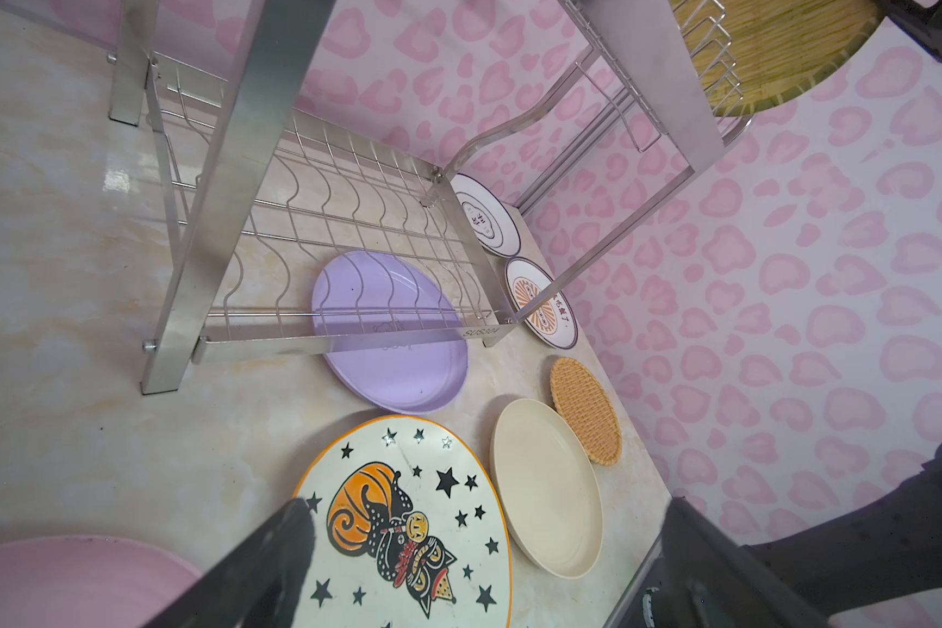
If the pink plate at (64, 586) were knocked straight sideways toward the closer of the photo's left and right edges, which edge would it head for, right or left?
left
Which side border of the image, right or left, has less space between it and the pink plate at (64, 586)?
left
